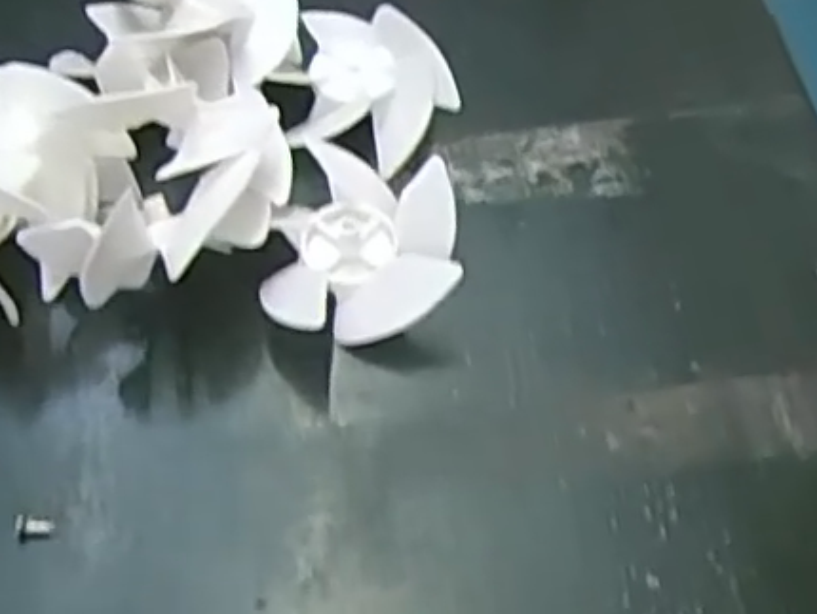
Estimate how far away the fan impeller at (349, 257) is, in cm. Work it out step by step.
Edge pixels: (345, 149), (345, 347)
Actual size ≈ 3.7 cm
Apparent size = 347 - 149 = 198 px
Focal length ≈ 1100 px
Distance = focal length × actual size / apparent size = 1100 × 3.7 / 198 = 20.6 cm
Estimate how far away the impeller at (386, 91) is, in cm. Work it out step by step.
Edge pixels: (385, 4), (385, 180)
Actual size ≈ 3.7 cm
Apparent size = 180 - 4 = 176 px
Distance = focal length × actual size / apparent size = 1100 × 3.7 / 176 = 23.1 cm
